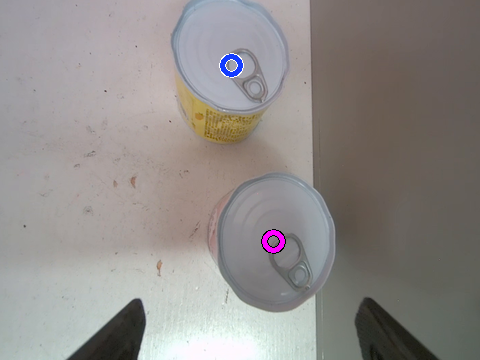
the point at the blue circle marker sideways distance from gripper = 1 cm left.
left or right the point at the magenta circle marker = Right.
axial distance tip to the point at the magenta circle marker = 4 cm.
